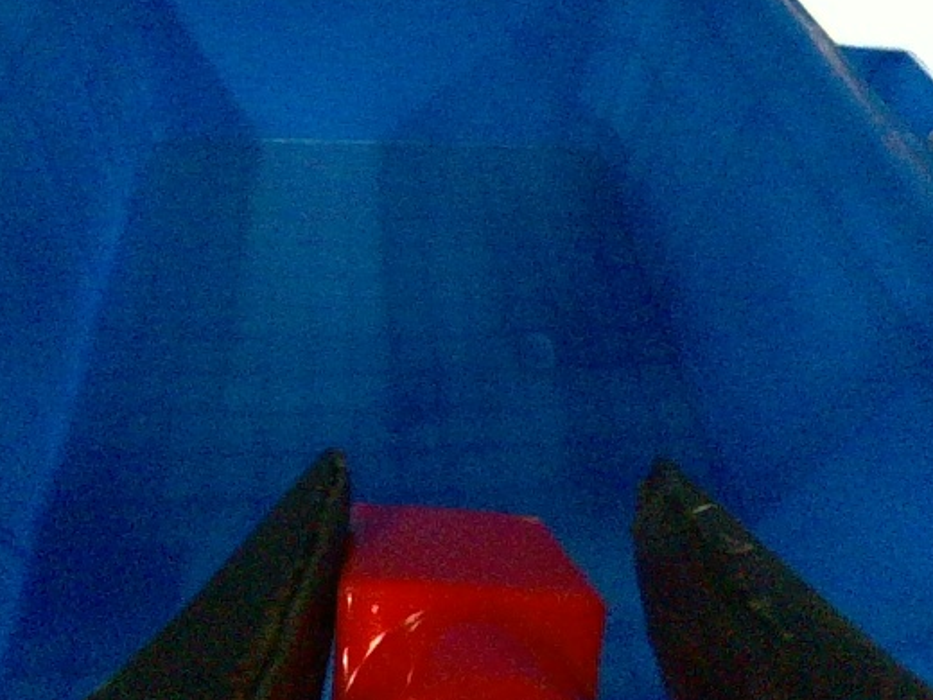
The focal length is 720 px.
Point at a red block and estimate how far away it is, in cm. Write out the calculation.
Pixel: (456, 623)
Edges: (334, 622), (603, 630)
Apparent size = √((603 - 334)² + (630 - 622)²) = 269 px
True size ≈ 3.0 cm
Depth = focal length · true size / apparent size = 720 · 3.0 / 269 = 8.0 cm
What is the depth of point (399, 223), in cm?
42.8
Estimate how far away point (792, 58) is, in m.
0.285
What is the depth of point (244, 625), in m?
0.069
